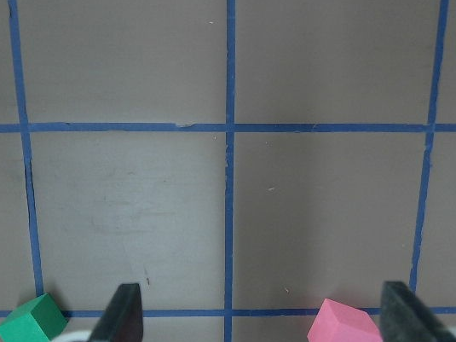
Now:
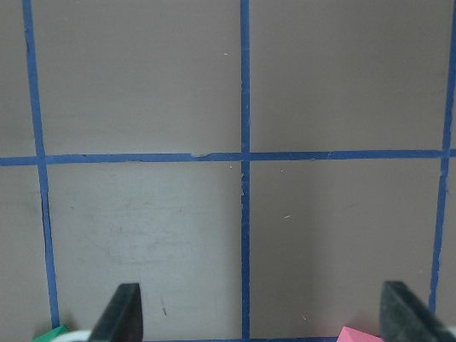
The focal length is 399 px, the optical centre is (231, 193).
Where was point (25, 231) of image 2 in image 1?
[9, 199]
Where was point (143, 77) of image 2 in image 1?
[127, 44]
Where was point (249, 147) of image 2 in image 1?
[234, 118]
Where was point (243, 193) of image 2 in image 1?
[227, 164]
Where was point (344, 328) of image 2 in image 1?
[326, 300]
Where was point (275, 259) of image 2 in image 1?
[259, 231]
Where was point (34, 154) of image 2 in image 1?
[17, 122]
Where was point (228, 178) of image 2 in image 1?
[212, 149]
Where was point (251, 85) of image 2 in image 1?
[237, 55]
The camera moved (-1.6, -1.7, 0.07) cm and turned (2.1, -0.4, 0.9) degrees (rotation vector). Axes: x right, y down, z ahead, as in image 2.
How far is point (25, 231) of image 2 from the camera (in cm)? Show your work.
In image 1: (9, 199)
Lens distortion: small
With the camera's turn undone = (9, 199) rotated by (-2.1, 0.4, -0.9) degrees = (13, 217)
Shift in y = 217 - 231 = -14 px
Pixels from centre = 217 - 193 = 24 px
Depth = (focal length × move down - pixels from centre × move ahead) / shift = (399 × (-1.7) - 24 × 0.07) / (-14) = (-678.3 - 1.68) / (-14) = -679.98 / (-14) = 48.6 cm
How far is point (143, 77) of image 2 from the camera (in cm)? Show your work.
In image 1: (127, 44)
Lens distortion: small
With the camera's turn undone = (127, 44) rotated by (-2.1, 0.4, -0.9) degrees = (129, 62)
Shift in y = 62 - 77 = -15 px
Pixels from centre = 62 - 193 = -131 px
Depth = (focal length × move down - pixels from centre × move ahead) / shift = (399 × (-1.7) - (-131) × 0.07) / (-15) = (-678.3 - (-9.17)) / (-15) = -669.13 / (-15) = 44.6 cm
